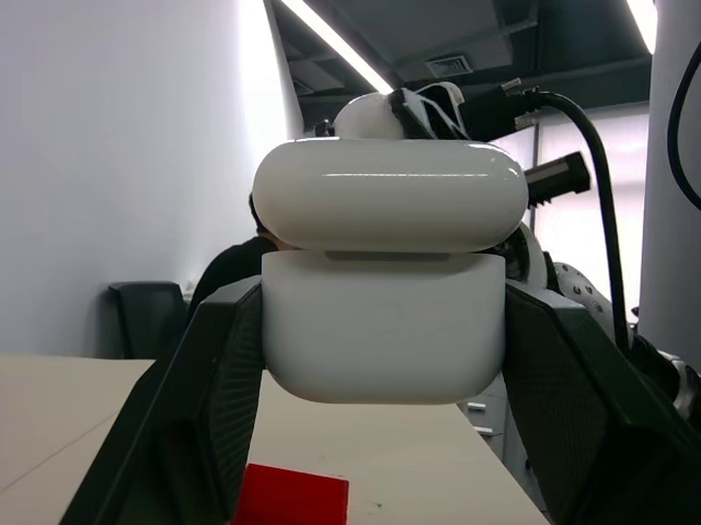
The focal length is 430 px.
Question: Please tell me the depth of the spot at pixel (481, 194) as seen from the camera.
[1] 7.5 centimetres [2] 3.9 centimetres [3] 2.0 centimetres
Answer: [1] 7.5 centimetres

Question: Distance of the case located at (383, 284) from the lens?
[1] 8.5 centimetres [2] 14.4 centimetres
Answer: [1] 8.5 centimetres

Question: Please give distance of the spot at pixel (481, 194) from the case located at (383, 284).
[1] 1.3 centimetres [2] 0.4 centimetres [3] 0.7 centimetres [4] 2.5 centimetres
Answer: [4] 2.5 centimetres

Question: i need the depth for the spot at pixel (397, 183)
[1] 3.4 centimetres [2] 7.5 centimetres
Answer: [2] 7.5 centimetres

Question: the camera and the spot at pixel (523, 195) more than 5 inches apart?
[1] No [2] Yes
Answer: [1] No

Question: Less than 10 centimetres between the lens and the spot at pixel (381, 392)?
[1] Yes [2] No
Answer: [1] Yes

